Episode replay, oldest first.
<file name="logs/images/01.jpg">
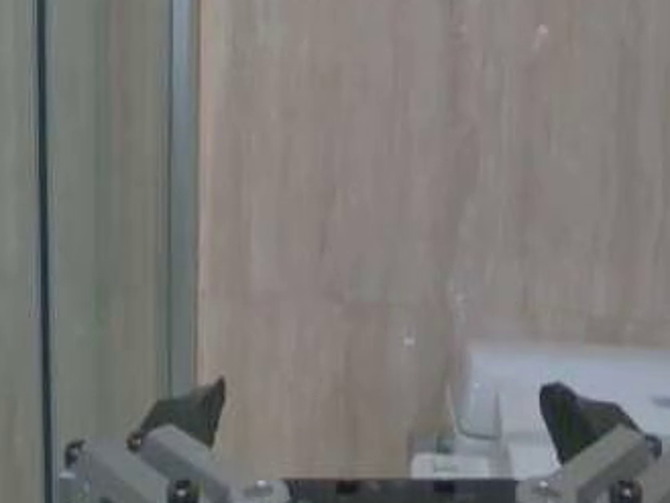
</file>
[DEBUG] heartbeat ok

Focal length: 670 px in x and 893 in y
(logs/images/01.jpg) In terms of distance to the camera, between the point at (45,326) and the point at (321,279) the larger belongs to the point at (321,279).
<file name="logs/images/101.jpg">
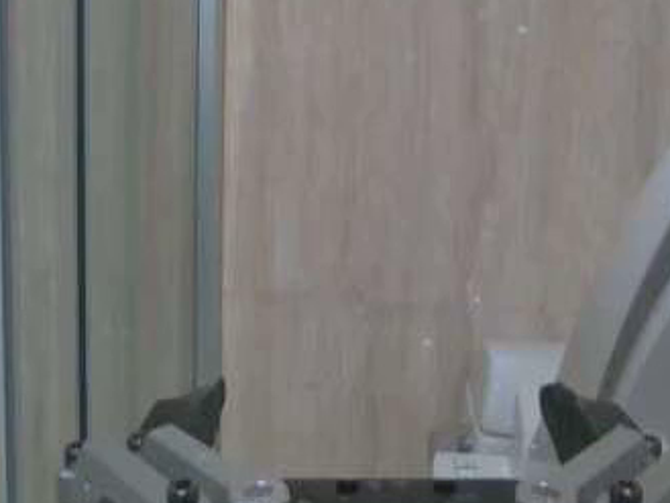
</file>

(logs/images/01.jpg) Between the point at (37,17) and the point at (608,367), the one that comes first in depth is the point at (37,17).
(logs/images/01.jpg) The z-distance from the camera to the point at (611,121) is 0.928 m.
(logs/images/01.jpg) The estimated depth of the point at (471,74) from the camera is 0.926 m.
